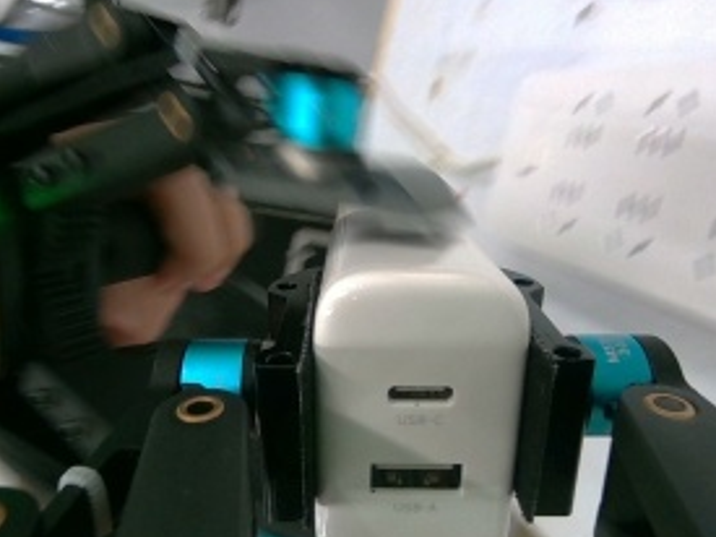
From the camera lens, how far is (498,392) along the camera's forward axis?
0.263 feet

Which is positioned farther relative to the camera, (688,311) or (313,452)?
(688,311)

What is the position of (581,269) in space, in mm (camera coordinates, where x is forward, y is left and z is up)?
(239, -93, -1)

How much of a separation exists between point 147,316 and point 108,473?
106mm

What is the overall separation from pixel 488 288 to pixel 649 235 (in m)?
0.161

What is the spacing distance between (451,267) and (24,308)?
0.099 m

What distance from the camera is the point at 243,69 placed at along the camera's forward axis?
10.2 centimetres

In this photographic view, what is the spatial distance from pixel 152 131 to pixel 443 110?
0.367 meters

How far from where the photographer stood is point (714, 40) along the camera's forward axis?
23.2cm

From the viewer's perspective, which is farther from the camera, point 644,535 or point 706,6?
point 706,6

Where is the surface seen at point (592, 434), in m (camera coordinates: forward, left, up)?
(0.084, -0.034, -0.024)

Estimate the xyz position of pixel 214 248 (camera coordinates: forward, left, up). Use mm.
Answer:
(170, 43, 6)

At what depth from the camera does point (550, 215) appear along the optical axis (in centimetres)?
26.3

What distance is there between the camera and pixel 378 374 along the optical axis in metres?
0.079

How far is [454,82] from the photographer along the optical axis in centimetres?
43.3

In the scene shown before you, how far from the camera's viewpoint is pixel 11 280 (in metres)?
0.120

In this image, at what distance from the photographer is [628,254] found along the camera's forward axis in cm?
21.8

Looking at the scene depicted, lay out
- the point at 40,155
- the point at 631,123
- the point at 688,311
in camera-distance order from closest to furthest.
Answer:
the point at 40,155
the point at 688,311
the point at 631,123

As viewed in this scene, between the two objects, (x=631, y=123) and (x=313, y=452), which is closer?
(x=313, y=452)

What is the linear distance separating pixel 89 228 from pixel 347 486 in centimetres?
9.2

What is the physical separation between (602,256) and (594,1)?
0.154m

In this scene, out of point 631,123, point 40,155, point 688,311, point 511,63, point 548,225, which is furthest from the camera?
point 511,63

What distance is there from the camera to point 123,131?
0.102 meters
